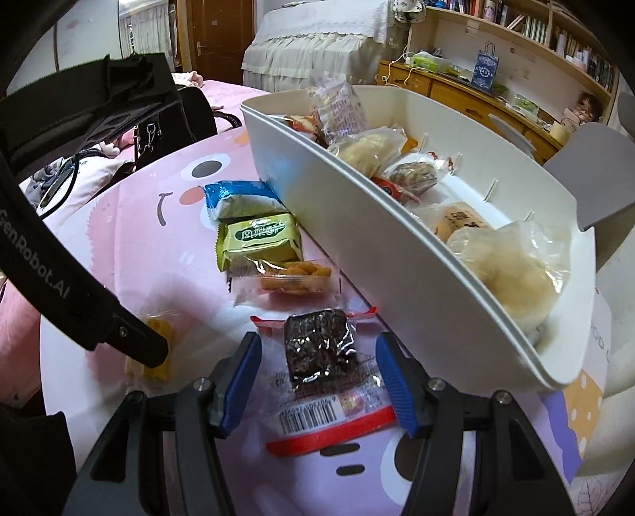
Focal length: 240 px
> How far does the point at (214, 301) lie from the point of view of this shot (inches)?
6.5 inches.
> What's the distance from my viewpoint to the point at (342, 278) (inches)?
7.1 inches.
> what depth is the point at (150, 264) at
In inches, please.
7.1 inches.
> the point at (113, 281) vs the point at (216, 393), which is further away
The point at (113, 281).
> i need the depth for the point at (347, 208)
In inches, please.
5.0 inches.
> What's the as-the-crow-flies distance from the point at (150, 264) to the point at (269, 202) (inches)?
4.9 inches.
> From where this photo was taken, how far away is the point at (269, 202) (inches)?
8.1 inches.
